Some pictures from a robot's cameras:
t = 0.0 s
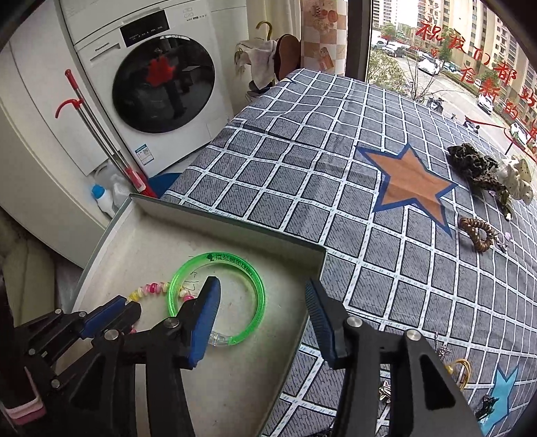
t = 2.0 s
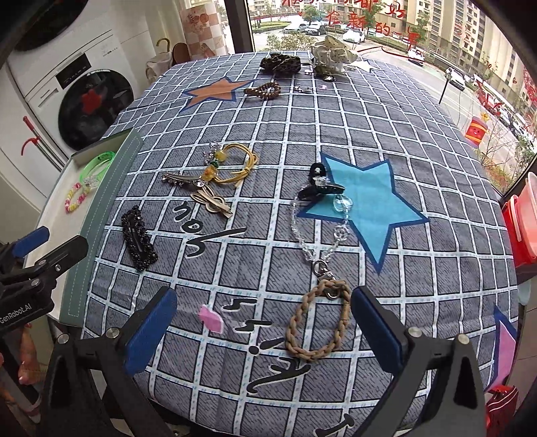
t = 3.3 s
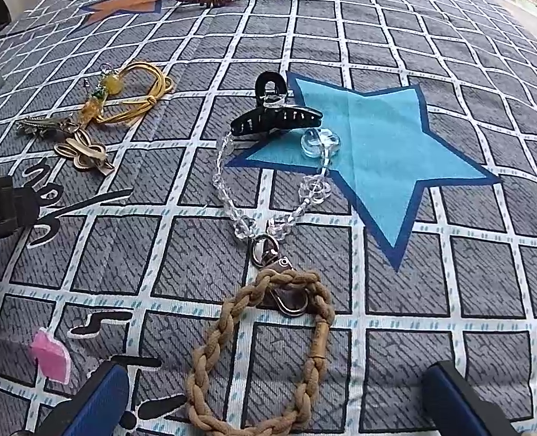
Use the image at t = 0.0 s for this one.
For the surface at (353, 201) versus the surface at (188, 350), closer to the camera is the surface at (188, 350).
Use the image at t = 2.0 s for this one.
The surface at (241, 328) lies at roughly 0.142 metres from the camera.
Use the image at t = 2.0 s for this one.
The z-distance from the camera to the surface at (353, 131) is 0.230 metres.
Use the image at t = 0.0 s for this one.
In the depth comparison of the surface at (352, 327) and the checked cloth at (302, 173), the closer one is the surface at (352, 327).
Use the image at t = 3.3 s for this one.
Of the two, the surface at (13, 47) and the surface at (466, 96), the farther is the surface at (13, 47).
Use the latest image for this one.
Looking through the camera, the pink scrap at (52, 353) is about 0.110 metres away.
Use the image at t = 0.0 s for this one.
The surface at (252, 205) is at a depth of 0.219 metres.
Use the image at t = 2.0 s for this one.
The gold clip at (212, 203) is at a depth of 0.199 metres.
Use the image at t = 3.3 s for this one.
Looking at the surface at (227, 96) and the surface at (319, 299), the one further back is the surface at (227, 96).
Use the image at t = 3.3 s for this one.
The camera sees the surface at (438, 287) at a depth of 0.123 metres.
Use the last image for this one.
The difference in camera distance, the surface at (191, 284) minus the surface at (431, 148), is -0.043 metres.
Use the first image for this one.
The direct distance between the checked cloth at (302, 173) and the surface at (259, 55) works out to 0.819 metres.
